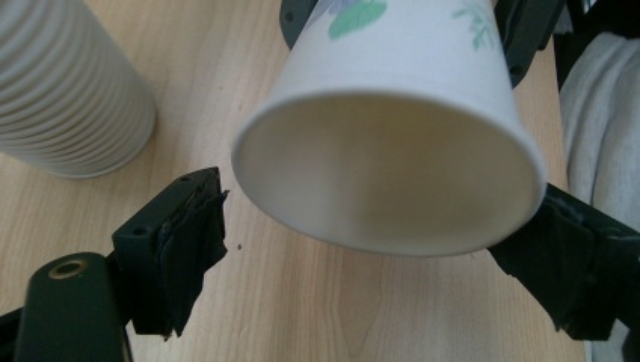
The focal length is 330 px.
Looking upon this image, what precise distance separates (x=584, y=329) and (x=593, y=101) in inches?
8.20

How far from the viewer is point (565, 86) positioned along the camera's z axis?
0.228 metres

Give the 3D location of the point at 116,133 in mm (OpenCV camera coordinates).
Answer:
(-101, -24, 161)

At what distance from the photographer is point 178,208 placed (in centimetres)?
7.5

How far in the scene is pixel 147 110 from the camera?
0.180 meters

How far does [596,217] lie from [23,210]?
0.237 m

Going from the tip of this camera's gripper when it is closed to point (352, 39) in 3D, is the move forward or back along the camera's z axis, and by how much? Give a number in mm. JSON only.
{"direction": "back", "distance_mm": 54}

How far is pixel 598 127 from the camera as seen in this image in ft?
0.687

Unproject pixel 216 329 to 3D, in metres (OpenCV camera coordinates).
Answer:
(-0.052, 0.074, 0.163)

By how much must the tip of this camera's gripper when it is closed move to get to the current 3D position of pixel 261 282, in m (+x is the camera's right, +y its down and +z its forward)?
(-0.040, 0.046, 0.058)

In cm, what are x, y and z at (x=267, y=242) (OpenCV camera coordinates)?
(-2.8, 3.3, 17.7)

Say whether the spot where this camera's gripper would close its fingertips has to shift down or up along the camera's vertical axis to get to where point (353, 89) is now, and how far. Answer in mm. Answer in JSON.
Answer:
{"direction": "up", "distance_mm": 22}

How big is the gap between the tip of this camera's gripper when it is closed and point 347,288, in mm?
79

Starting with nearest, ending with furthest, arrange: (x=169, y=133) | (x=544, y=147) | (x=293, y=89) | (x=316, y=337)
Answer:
(x=293, y=89) → (x=316, y=337) → (x=169, y=133) → (x=544, y=147)

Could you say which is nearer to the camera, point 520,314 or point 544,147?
point 520,314

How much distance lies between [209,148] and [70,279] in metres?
0.134

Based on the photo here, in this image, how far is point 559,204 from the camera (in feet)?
0.245

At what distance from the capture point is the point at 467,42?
0.198 feet

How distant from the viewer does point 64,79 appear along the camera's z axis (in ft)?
0.397

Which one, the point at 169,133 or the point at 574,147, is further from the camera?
the point at 574,147

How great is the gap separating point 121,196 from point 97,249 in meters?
0.029

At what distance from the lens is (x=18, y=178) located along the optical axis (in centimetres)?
17.5

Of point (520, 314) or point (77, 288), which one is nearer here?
point (77, 288)

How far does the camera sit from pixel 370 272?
17.8 centimetres

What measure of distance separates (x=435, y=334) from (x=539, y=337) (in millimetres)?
59

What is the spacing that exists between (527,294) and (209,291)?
17.4 centimetres

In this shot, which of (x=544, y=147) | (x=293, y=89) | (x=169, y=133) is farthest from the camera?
(x=544, y=147)
